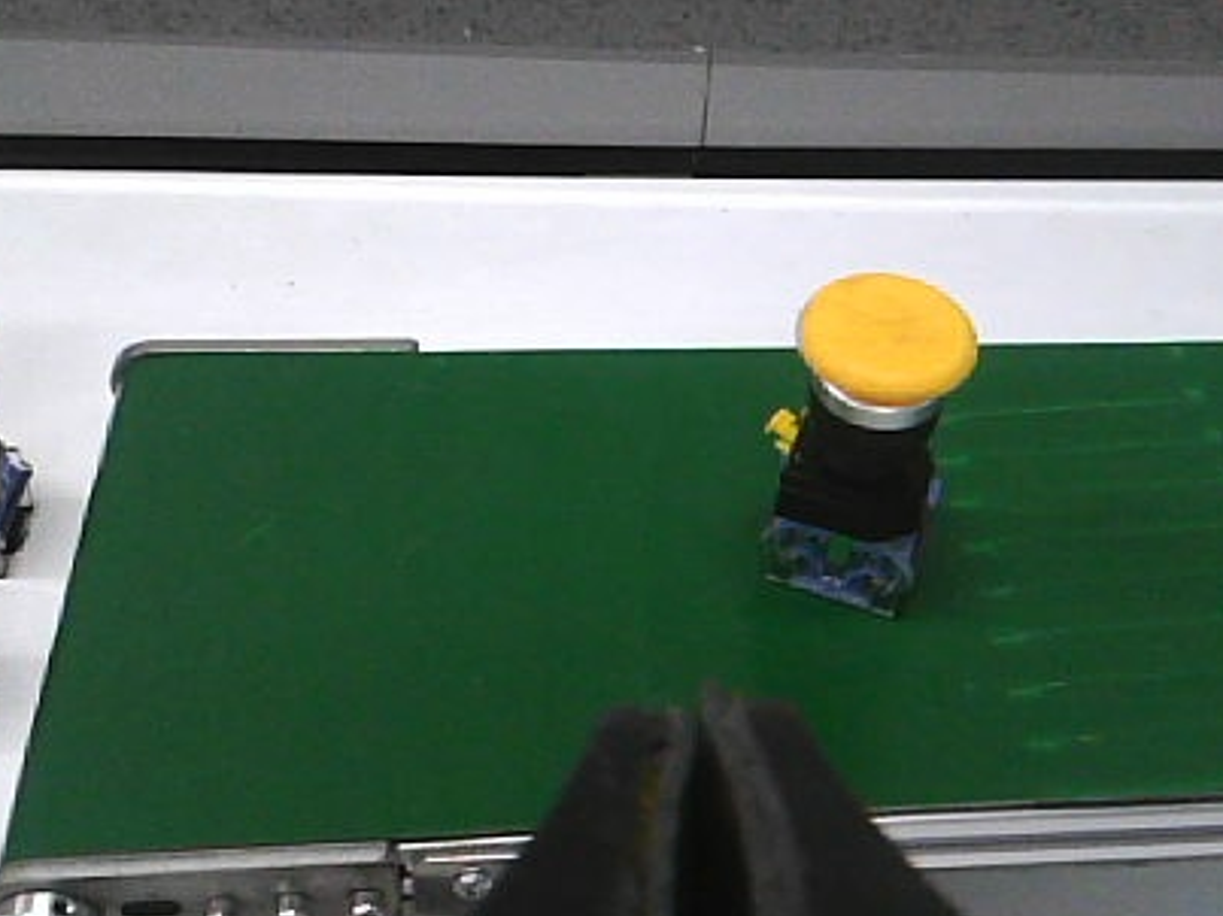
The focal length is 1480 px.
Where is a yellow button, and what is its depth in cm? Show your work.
Location: (887, 338)
Edge pixels: (799, 339), (975, 339)
Size in the image = 975 - 799 = 176 px
True size ≈ 3.7 cm
Distance = focal length * true size / size in the image = 1480 * 3.7 / 176 = 31.1 cm
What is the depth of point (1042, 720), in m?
0.334
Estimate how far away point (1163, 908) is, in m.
0.379
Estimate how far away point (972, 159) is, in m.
0.605
